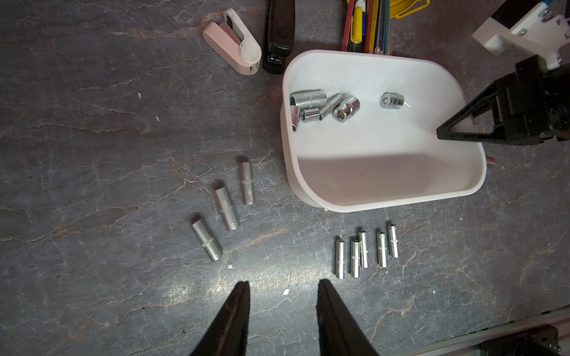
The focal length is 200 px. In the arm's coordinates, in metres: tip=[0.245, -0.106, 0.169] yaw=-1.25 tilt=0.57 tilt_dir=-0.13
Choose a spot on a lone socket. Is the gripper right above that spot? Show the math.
Lone socket: pixel (392, 100)
Going straight down, the gripper lands at: (248, 225)
Error right in the image ≈ 0.205 m
Error up in the image ≈ 0.164 m
Image right, in the arm's axes = (cos(yaw), sin(yaw)) = (cos(-1.25), sin(-1.25)) = (0.315, -0.949)
Image up, in the arm's axes = (-sin(yaw), cos(yaw)) = (0.949, 0.315)
Move = error right * image right + error up * image up = 0.205 * (0.315, -0.949) + 0.164 * (0.949, 0.315) = (0.220, -0.143) m
Target = tip + move = (0.245, -0.106) + (0.220, -0.143) = (0.465, -0.249) m
Length of the move = sqrt(0.220^2 + (-0.143)^2) = 0.262 m
Lined up (within 0.02 m)? 0.262 >= 0.02, so no
